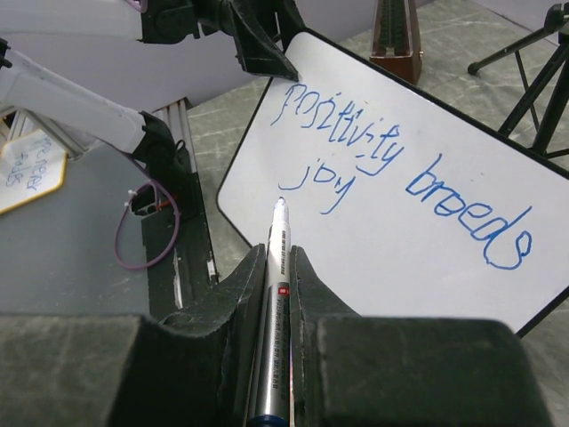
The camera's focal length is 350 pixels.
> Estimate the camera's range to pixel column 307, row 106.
About 45.2 cm.
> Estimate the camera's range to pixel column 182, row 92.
About 87.4 cm.
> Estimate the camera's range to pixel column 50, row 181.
About 83.3 cm.
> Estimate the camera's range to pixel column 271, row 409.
About 8.2 cm.
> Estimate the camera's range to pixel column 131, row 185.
About 74.7 cm.
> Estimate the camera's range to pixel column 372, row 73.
About 39.2 cm.
